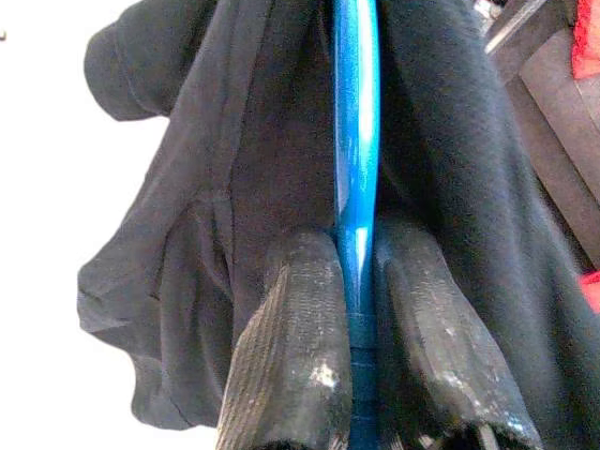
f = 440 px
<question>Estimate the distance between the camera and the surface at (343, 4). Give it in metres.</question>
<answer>Around 0.08 m.</answer>
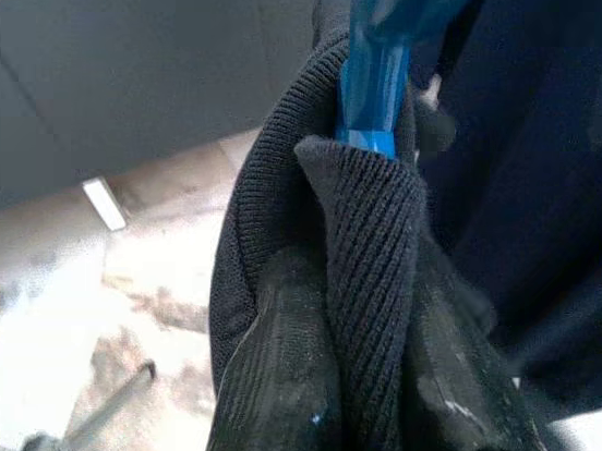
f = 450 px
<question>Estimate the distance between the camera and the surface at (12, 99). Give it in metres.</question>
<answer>Around 0.66 m.</answer>
